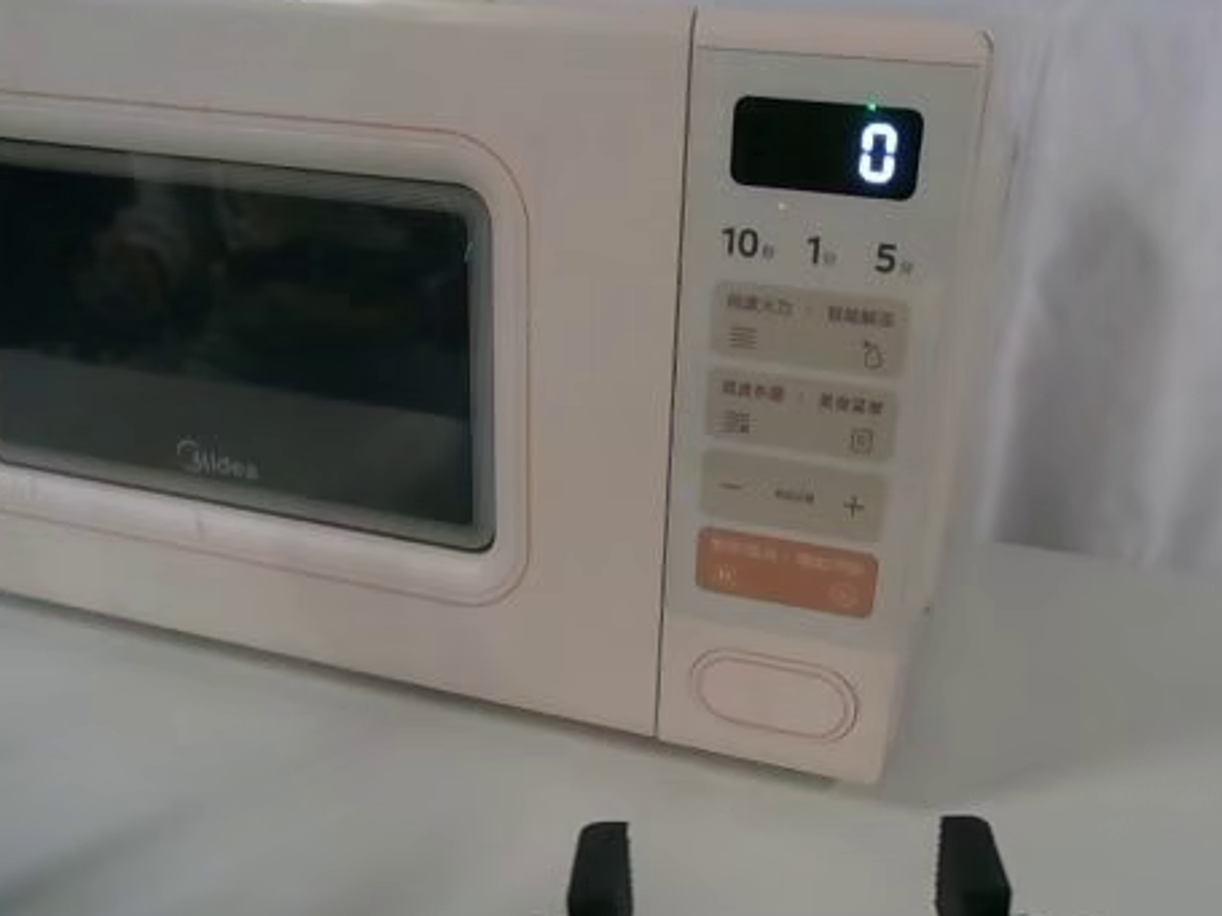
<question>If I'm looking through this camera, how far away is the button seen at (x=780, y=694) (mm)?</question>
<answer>Roughly 359 millimeters from the viewpoint.</answer>
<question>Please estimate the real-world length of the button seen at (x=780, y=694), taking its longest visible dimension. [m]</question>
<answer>close to 0.059 meters</answer>
